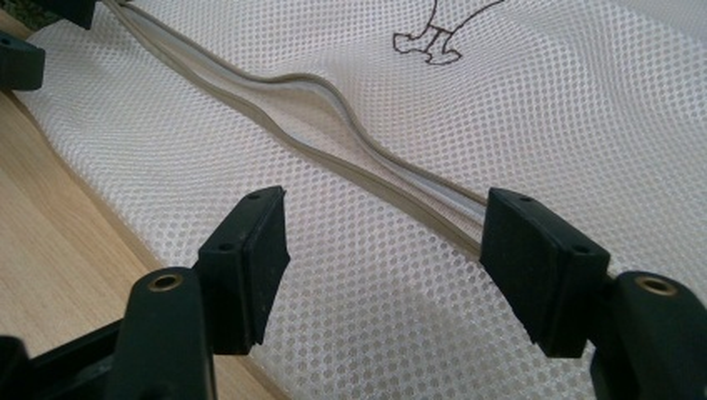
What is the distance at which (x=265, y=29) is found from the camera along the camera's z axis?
0.765ft

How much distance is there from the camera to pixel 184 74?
209mm

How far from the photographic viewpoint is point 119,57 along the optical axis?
0.220 m

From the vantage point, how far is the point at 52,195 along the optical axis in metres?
0.164

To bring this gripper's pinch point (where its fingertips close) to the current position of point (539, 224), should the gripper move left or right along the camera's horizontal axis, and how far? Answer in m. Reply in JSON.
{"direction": "right", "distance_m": 0.032}

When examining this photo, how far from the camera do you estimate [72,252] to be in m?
0.147

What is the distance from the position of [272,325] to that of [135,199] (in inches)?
3.40

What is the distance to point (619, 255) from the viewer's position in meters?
0.141

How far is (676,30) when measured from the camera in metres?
0.188

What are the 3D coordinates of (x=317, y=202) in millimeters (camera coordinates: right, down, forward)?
(-15, 1, 157)

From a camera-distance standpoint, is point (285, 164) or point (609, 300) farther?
point (285, 164)

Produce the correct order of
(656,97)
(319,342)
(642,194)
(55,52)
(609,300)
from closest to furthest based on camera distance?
(609,300)
(319,342)
(642,194)
(656,97)
(55,52)

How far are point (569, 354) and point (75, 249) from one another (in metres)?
0.176

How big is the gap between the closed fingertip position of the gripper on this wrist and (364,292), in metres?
0.035

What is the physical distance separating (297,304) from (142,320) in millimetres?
78

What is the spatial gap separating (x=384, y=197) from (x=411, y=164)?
0.072 feet

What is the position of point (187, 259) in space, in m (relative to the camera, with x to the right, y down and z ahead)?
(-0.064, 0.023, 0.140)

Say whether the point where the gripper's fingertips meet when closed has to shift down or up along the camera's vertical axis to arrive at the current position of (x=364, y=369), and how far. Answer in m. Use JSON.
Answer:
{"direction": "down", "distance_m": 0.049}

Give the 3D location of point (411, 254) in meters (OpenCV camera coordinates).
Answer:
(0.023, 0.021, 0.141)

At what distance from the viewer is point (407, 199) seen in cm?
15.4

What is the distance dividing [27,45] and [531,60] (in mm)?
243

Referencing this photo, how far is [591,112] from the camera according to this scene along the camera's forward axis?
0.601 ft

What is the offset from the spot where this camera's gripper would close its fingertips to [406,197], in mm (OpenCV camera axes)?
(14, -8, 42)

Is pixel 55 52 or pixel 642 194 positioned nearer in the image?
pixel 642 194

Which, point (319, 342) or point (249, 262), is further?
point (319, 342)

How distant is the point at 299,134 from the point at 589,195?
5.32 inches

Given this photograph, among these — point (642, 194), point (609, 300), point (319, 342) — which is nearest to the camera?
point (609, 300)
